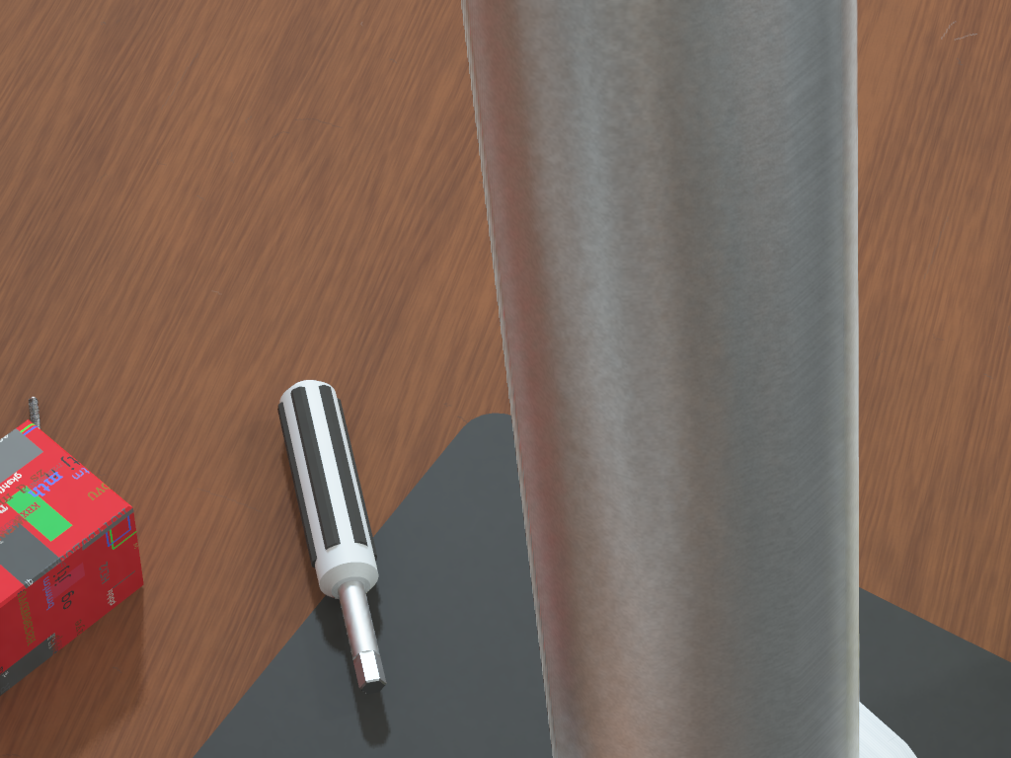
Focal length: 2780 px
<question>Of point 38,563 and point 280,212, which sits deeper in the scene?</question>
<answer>Point 280,212.</answer>
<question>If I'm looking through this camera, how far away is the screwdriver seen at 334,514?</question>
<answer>81 centimetres.</answer>
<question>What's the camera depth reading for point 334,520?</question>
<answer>81 centimetres.</answer>
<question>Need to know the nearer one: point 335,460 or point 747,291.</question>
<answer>Point 747,291.</answer>
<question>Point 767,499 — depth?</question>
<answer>49 centimetres.</answer>
